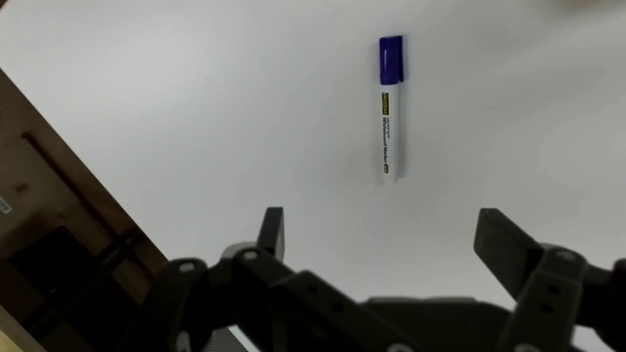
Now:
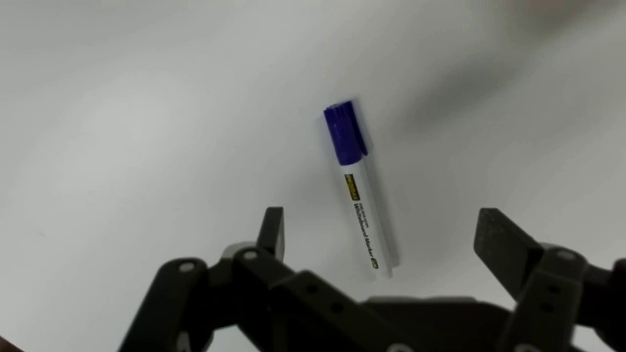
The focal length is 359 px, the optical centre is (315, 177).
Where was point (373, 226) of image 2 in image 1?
[393, 138]
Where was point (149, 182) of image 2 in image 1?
[232, 68]
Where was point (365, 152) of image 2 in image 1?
[401, 80]
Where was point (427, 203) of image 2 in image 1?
[438, 131]
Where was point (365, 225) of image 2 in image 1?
[387, 136]
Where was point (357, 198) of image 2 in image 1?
[386, 113]
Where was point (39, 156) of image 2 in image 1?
[155, 29]
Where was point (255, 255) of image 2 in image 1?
on the gripper
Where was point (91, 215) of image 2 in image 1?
[182, 85]
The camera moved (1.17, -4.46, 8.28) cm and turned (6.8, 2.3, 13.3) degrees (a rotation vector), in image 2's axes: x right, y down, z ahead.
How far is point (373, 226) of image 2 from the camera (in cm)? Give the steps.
Match in image 1: (393, 138)
Lens distortion: small
Without the rotation = (393, 138) rotated by (-6.8, -2.3, -13.3) degrees = (372, 166)
Parallax in y = 166 - 226 = -60 px
Pixels from centre = 166 - 177 = -11 px
Depth = (focal length * move down - pixels from centre * move ahead) / parallax = (359 * (-4.46) - (-11) * 8.28) / (-60) = (-1601.14 - (-91.08)) / (-60) = -1510.06 / (-60) = 25.2 cm
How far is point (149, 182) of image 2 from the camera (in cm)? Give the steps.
Match in image 1: (232, 68)
Lens distortion: small
Without the rotation = (232, 68) rotated by (-6.8, -2.3, -13.3) degrees = (201, 135)
Parallax in x = 201 - 149 = 52 px
Pixels from centre = 201 - 315 = -114 px
Depth = (focal length * move right - pixels from centre * move ahead) / parallax = (359 * 1.17 - (-114) * 8.28) / 52 = (420.03 - (-943.92)) / 52 = 1363.95 / 52 = 26.2 cm
